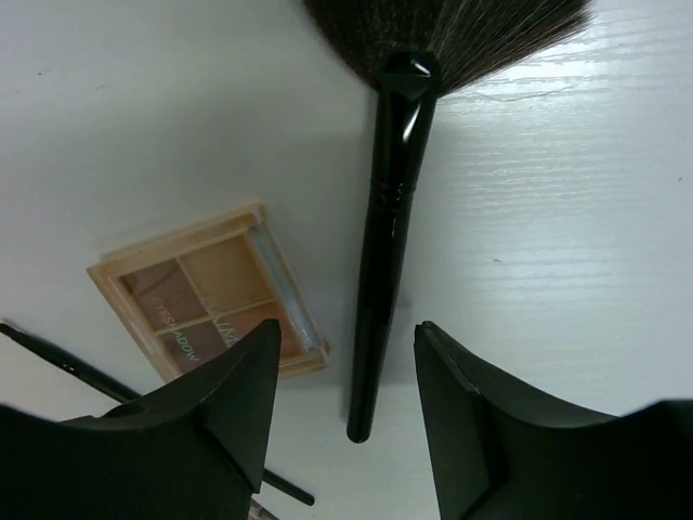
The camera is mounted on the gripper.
Euclidean distance to the thin dark stick at pixel 44,349 from fingertips = 131mm.
end effector tip to the long brown palette distance = 61mm.
the brush at pixel 417,51 left/right of gripper = Right.
tool tip to the brush at pixel 417,51 along axis = 38mm.
